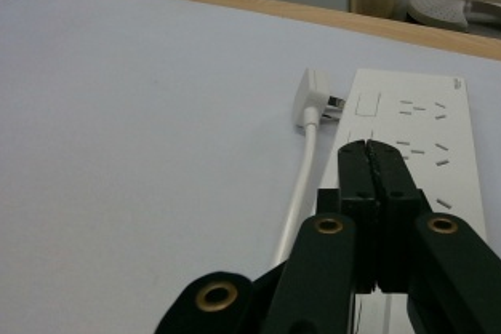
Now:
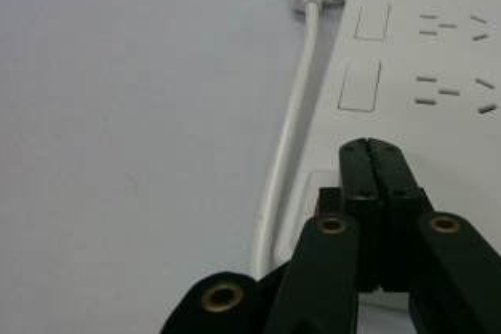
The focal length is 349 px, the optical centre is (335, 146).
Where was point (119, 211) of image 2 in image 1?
[140, 300]
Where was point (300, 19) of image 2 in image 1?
[301, 133]
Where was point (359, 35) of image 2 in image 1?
hidden
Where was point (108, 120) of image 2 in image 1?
[136, 216]
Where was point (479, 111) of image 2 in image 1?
hidden
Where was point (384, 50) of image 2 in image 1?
hidden
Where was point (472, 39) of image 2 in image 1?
[437, 163]
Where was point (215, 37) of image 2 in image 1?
[230, 145]
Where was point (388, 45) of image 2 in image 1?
hidden
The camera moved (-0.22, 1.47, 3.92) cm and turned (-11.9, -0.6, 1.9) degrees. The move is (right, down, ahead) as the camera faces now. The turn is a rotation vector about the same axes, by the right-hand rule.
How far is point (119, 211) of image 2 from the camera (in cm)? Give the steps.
In image 1: (140, 300)
Lens distortion: small
With the camera's turn undone = (140, 300) rotated by (11.9, 0.6, -1.9) degrees = (161, 225)
Parallax in x = 161 − 119 = 42 px
Pixels from centre = 161 − 335 = -174 px
Depth = (focal length × move right − pixels from centre × move ahead) / parallax = (349 × (-0.22) − (-174) × 3.92) / 42 = (-76.78 − (-682.08)) / 42 = 605.3 / 42 = 14.4 cm
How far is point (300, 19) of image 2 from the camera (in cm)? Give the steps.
In image 1: (301, 133)
Lens distortion: small
With the camera's turn undone = (301, 133) rotated by (11.9, 0.6, -1.9) degrees = (302, 60)
Parallax in y = 60 − 19 = 41 px
Pixels from centre = 60 − 146 = -86 px
Depth = (focal length × move down − pixels from centre × move ahead) / parallax = (349 × 1.47 − (-86) × 3.92) / 41 = (513.03 − (-337.12)) / 41 = 850.15 / 41 = 20.7 cm
